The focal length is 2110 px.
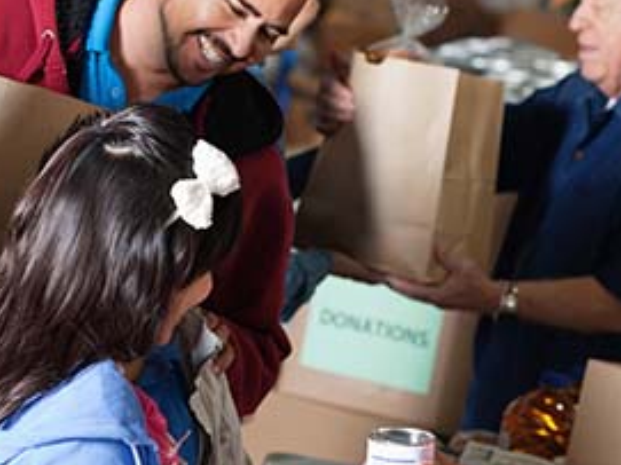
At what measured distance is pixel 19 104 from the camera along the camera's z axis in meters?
2.50

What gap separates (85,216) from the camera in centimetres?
206

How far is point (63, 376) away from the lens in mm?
2047

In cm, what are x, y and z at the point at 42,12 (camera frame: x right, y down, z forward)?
(-34, -28, 268)

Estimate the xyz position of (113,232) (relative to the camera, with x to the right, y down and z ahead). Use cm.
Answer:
(-19, 0, 205)

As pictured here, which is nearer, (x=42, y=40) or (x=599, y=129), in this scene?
(x=42, y=40)

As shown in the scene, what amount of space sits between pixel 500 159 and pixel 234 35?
1.23 metres

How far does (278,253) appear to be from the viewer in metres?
2.79

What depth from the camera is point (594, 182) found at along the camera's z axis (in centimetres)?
358

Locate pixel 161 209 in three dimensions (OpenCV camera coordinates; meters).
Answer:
(-0.14, -0.02, 2.06)

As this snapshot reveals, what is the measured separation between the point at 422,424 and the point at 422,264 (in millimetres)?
613

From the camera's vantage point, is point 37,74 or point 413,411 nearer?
point 37,74

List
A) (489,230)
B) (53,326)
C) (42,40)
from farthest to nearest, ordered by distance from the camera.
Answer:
1. (489,230)
2. (42,40)
3. (53,326)

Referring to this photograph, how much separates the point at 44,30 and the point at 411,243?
29.6 inches

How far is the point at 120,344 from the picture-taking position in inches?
81.6

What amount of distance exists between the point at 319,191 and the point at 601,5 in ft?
2.26

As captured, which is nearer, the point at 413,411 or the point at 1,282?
the point at 1,282

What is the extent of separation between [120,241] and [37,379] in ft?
0.50

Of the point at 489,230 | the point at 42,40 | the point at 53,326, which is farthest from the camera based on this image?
the point at 489,230

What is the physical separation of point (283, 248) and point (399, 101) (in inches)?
17.8

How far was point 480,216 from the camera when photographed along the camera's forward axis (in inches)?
129

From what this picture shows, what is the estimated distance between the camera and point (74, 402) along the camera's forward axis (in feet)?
6.59

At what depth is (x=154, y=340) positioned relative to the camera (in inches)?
82.5
